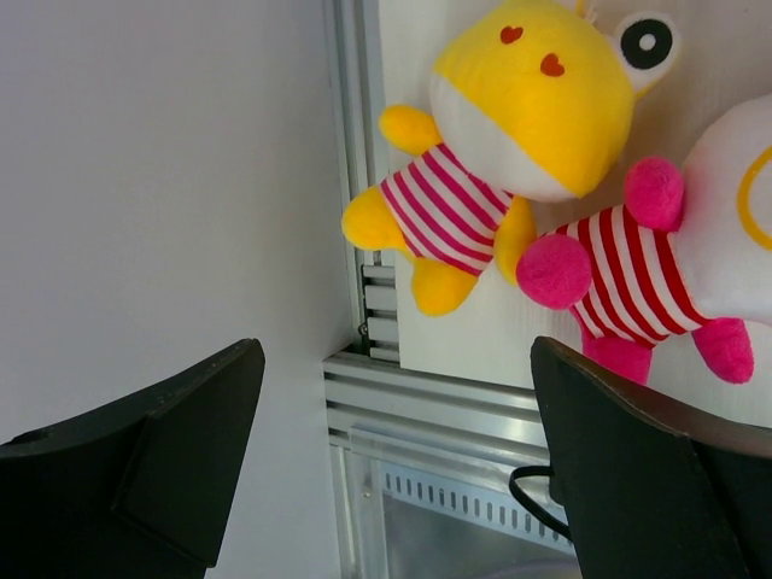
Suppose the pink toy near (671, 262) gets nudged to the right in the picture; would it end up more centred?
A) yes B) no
B)
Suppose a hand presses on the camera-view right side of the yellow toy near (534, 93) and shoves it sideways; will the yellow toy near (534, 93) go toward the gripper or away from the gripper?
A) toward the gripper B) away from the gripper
A)
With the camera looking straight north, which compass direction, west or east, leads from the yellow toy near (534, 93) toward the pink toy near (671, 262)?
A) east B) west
A)
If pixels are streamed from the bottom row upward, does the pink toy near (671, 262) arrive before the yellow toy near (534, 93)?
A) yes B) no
A)
